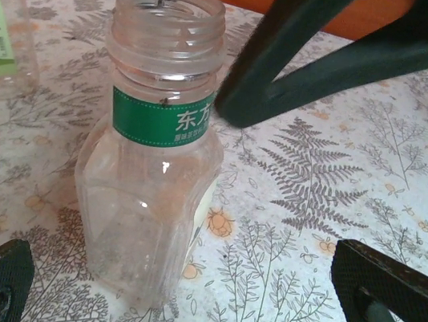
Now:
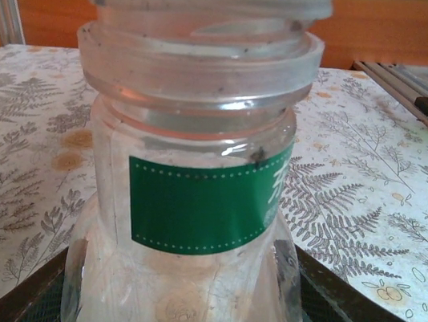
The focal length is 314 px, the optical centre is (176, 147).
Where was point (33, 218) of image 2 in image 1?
[89, 121]
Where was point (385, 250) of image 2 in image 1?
[348, 220]
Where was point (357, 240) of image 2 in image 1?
[328, 207]
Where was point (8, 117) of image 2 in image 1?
[89, 39]
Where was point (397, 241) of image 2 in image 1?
[363, 217]
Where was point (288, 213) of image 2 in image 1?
[283, 171]
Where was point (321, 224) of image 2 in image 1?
[305, 187]
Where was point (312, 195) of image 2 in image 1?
[311, 164]
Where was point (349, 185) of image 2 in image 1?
[350, 167]
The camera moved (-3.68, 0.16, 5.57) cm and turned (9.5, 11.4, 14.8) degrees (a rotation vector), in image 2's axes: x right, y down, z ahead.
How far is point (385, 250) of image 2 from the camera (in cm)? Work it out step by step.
Same point in image 1: (348, 220)
Lens distortion: small
With the camera's turn undone = (348, 220) rotated by (-9.5, -11.4, -14.8) degrees = (298, 230)
Disparity in x = 298 − 385 = -87 px
Pixels from centre = 298 − 176 = 122 px
Depth = (focal length × move right − pixels from centre × move ahead) / disparity = (314 × (-3.68) − 122 × 5.57) / (-87) = (-1155.52 − 679.54) / (-87) = -1835.06 / (-87) = 21.1 cm
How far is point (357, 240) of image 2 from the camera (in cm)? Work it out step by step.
Same point in image 1: (328, 207)
Lens distortion: small
With the camera's turn undone = (328, 207) rotated by (-9.5, -11.4, -14.8) degrees = (277, 224)
Disparity in x = 277 − 357 = -80 px
Pixels from centre = 277 − 176 = 101 px
Depth = (focal length × move right − pixels from centre × move ahead) / disparity = (314 × (-3.68) − 101 × 5.57) / (-80) = (-1155.52 − 562.57) / (-80) = -1718.09 / (-80) = 21.5 cm
